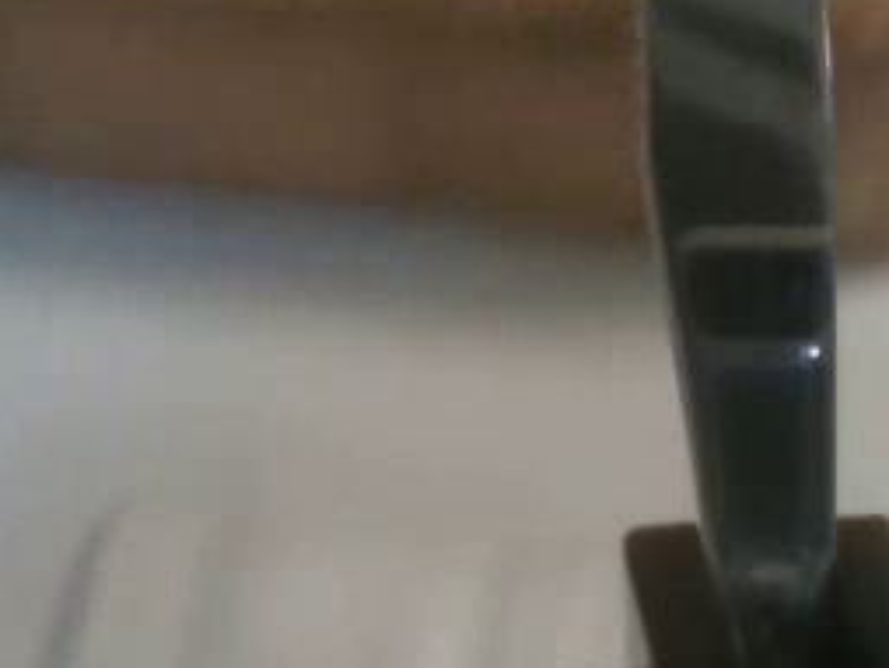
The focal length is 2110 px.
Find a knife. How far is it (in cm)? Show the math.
Location: (729, 117)
Endpoints: (650, 130), (835, 119)
Size in pixels = sqrt((835 - 650)^2 + (130 - 119)^2) = 185 px
Real size: about 1.4 cm
Distance from the camera = focal length * real size / size in pixels = 2110 * 1.4 / 185 = 16.0 cm
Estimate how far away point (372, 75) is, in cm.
38.5
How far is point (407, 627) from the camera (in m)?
0.426
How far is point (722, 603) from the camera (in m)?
0.164
